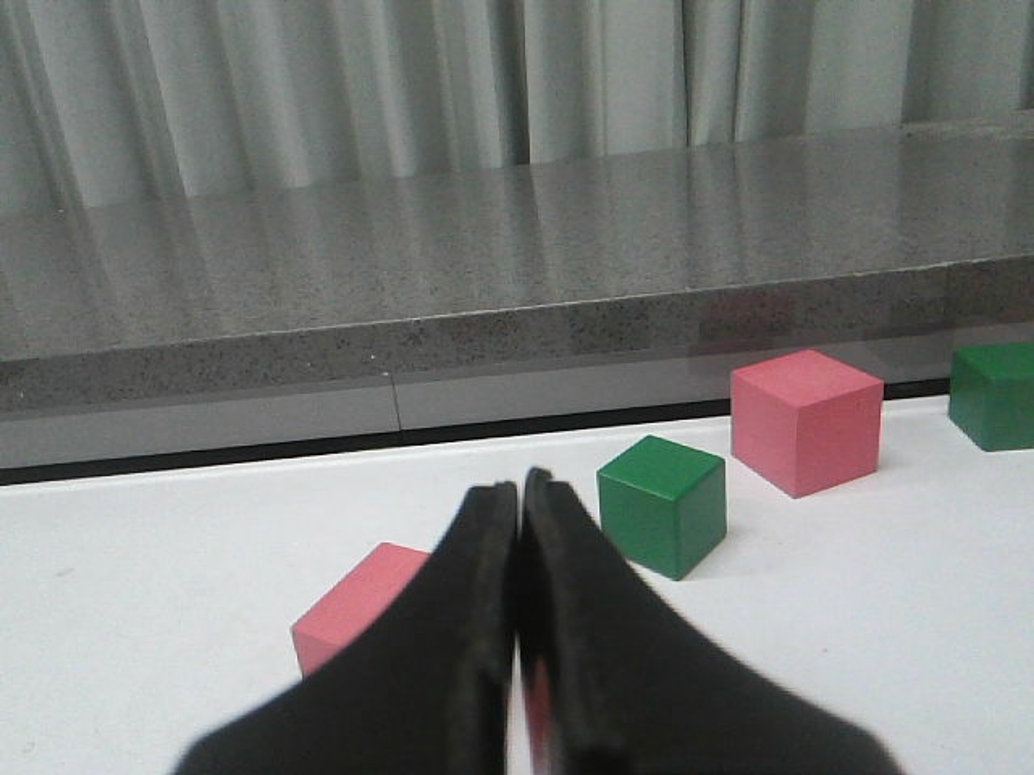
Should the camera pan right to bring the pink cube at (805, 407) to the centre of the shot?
Yes.
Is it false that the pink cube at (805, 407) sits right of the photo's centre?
No.
